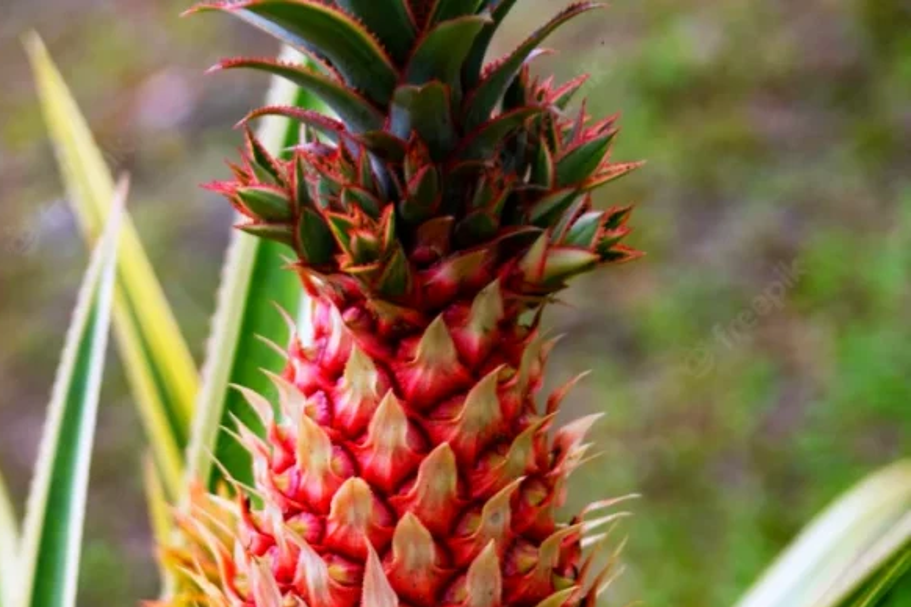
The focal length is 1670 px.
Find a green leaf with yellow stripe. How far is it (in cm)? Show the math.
Pixel: (135, 285)
Endpoints: (35, 35), (176, 495)
Size in the image = sqrt((176 - 35)^2 + (495 - 35)^2) = 481 px
Real size ≈ 14.8 cm
Distance from the camera = focal length * real size / size in the image = 1670 * 14.8 / 481 = 51.4 cm
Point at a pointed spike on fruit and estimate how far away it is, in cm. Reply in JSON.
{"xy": [378, 606], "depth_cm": 39.2}
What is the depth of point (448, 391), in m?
0.396
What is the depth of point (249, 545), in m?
0.414
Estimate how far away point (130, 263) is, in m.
0.512
